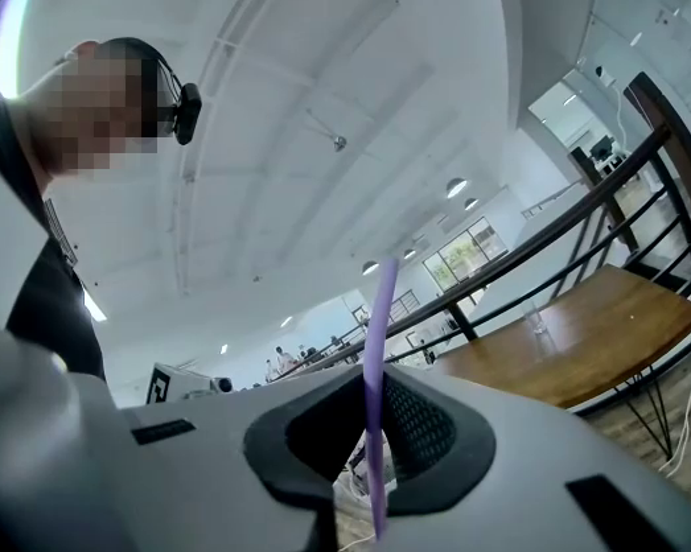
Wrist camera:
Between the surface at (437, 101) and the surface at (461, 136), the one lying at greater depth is the surface at (461, 136).
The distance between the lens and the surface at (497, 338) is 0.80 metres.
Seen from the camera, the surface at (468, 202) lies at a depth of 6.05 metres.
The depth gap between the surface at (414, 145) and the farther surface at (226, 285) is 0.99 metres.
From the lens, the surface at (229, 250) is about 4.02 metres away.
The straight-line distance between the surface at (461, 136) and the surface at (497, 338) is 5.64 metres.
